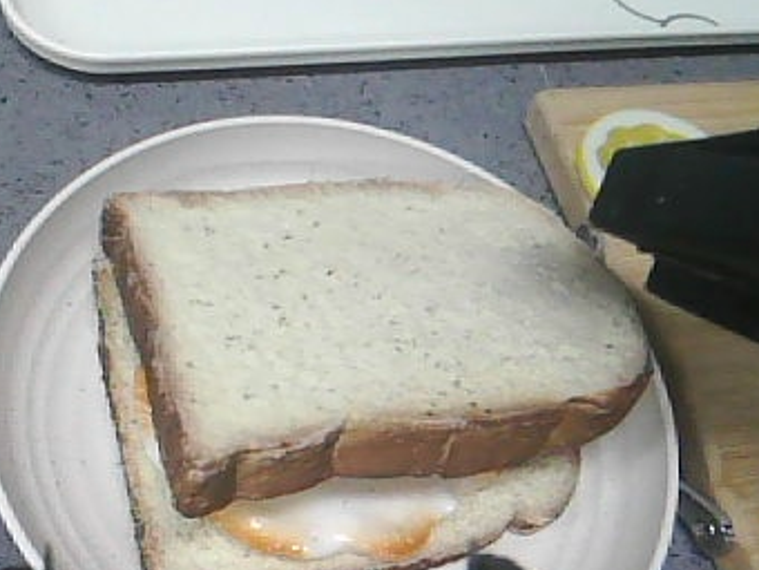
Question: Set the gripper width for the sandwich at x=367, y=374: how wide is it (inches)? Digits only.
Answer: 5.8

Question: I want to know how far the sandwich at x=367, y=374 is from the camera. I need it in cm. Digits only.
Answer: 27.4

